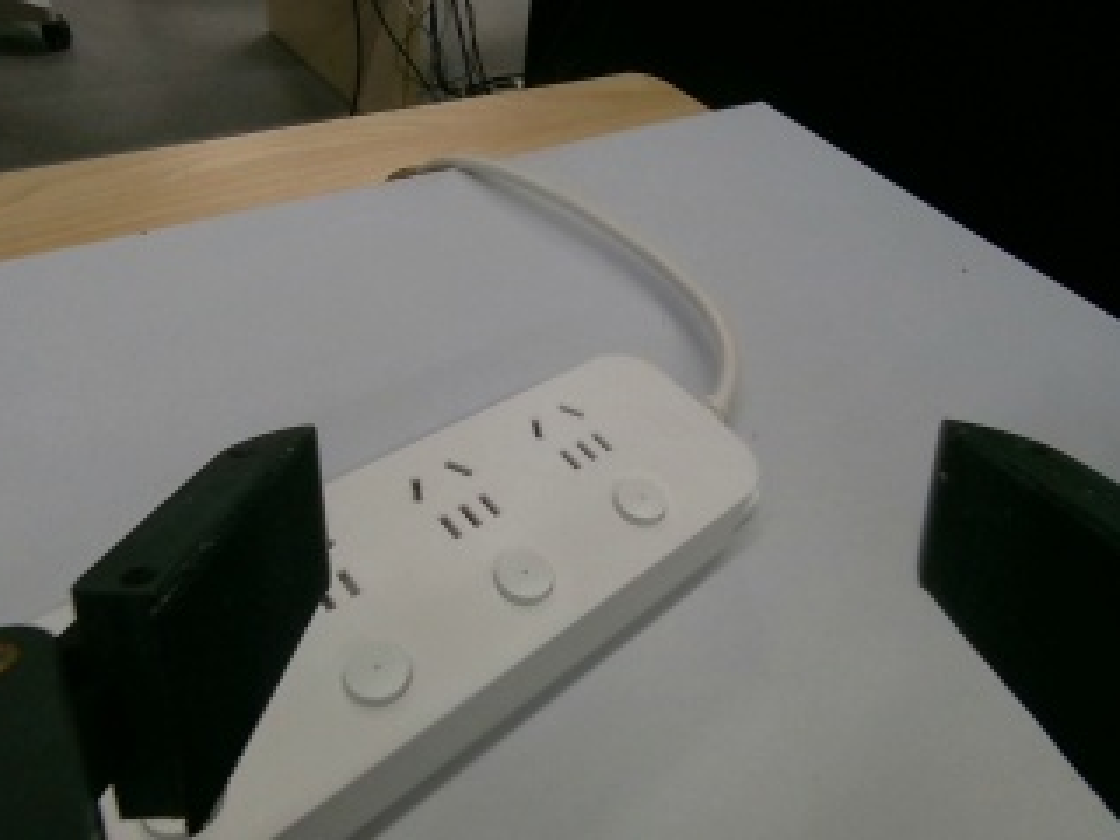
Q1. What 3D move in camera directions (left/right, up/down, forward/back) takes the round button at x=379, y=666 to the position of the power strip at x=530, y=523? (Unit: cm)
A1. Right by 3.2 cm, up by 2.6 cm, forward by 3.5 cm.

Q2. Considering the gripper fingers open to 2.8 cm, is the round button too wide to fit between them?
A2. No.

